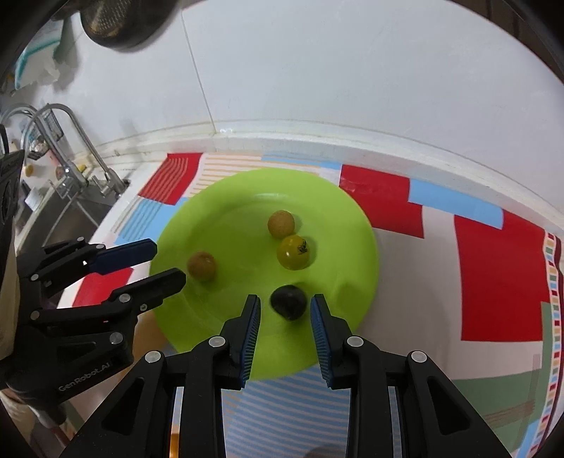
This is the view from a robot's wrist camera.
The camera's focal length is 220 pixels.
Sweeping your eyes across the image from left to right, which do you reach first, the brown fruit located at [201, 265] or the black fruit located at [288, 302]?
The brown fruit.
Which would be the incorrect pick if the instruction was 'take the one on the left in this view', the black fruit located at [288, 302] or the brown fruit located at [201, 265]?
The black fruit.
